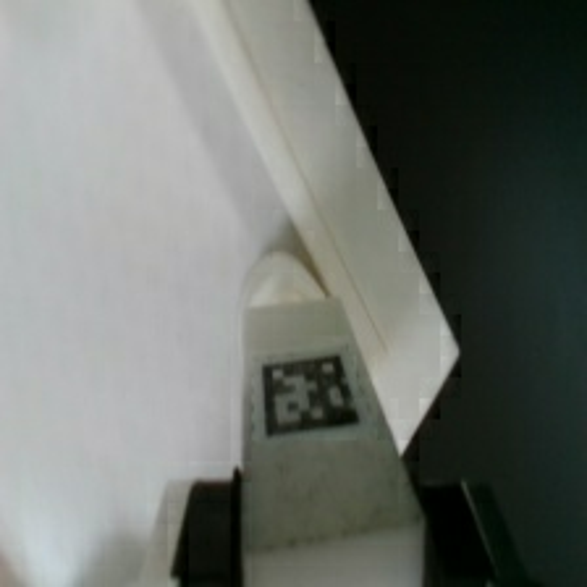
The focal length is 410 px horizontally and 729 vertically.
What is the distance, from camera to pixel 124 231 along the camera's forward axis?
0.495 ft

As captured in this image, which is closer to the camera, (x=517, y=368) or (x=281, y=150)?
(x=281, y=150)

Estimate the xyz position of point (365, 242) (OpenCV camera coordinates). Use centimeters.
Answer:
(2.3, -0.9, 14.0)

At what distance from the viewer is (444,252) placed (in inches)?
6.92

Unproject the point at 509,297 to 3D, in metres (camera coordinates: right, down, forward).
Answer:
(0.094, 0.002, 0.183)

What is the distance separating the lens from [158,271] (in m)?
0.154

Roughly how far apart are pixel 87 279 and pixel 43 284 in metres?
0.015

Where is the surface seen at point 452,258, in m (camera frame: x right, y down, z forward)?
(0.066, -0.007, 0.177)

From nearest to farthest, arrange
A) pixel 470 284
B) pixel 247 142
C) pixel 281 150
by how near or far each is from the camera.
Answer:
pixel 281 150 < pixel 247 142 < pixel 470 284

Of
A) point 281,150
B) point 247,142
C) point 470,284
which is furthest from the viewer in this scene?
point 470,284

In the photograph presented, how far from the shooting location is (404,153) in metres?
0.168

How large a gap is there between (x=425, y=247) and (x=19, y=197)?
154 millimetres

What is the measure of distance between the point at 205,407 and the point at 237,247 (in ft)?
0.123

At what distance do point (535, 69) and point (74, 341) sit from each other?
0.637 feet

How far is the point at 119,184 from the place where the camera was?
0.489ft

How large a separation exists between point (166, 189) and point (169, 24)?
0.032m

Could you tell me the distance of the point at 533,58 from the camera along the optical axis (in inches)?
6.87

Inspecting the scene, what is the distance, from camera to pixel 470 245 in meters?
0.178

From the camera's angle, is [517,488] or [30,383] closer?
[30,383]

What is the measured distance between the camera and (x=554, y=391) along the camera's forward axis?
0.631 feet

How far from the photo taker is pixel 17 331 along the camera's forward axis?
5.85 inches

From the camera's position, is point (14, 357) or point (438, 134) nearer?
point (14, 357)

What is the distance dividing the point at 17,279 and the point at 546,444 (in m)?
0.225
